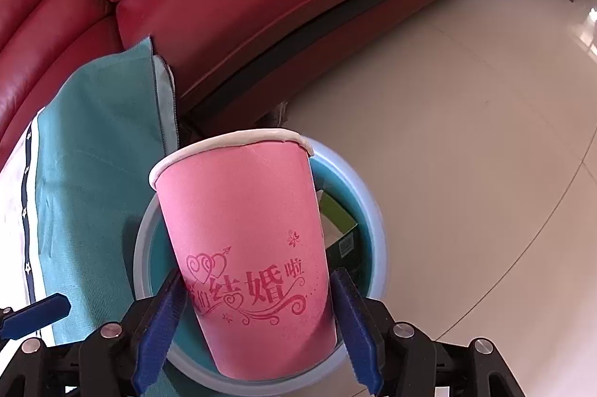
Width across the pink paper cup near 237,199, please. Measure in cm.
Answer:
5.3cm.
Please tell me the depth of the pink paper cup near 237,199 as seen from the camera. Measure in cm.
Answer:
9.0cm.
